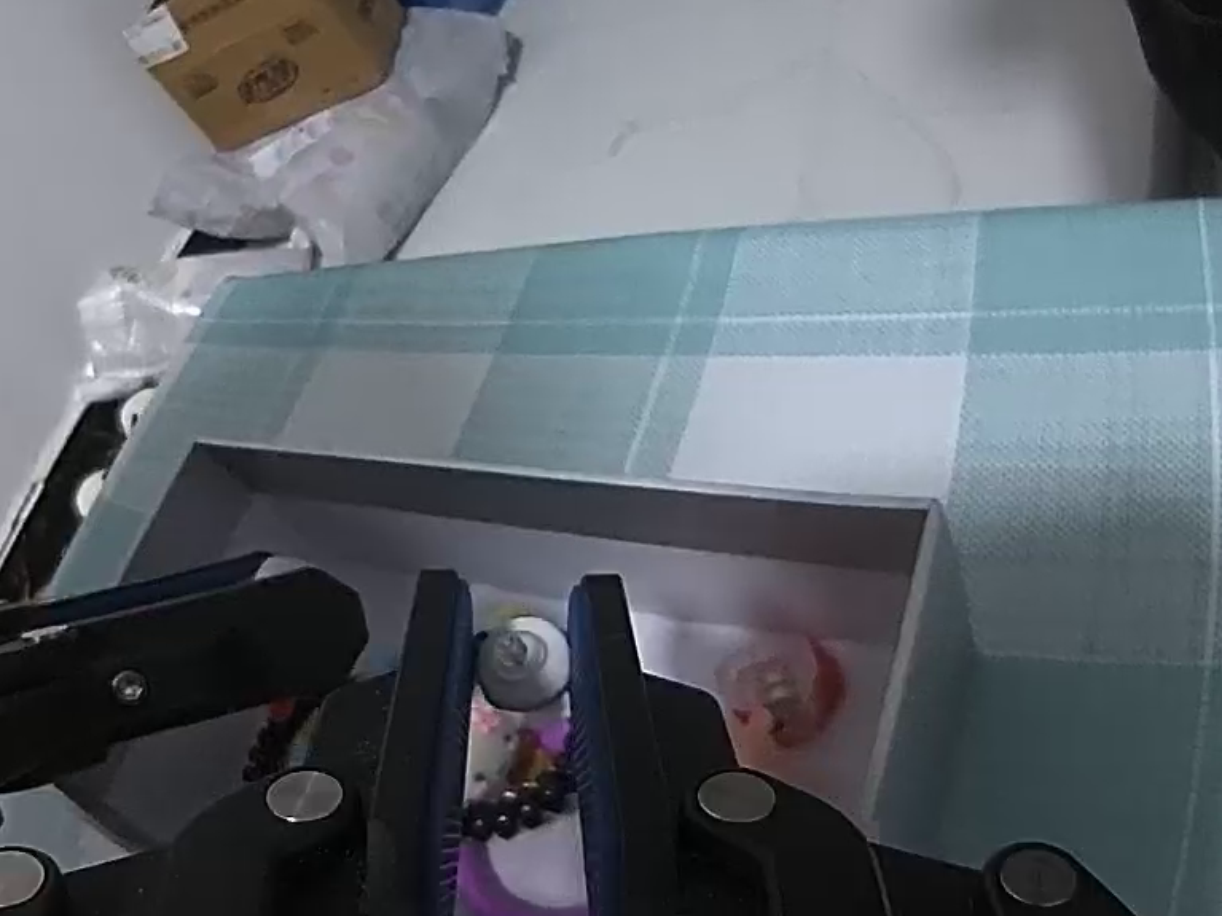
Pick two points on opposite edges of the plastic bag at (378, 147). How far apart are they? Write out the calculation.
Actual span ≈ 40.2 cm
Edge pixels: (240, 237), (510, 63)
Apparent span = √((510 - 240)² + (237 - 63)²) = 321 px
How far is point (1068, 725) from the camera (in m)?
0.156
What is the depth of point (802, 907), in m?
0.064
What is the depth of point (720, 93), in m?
1.033
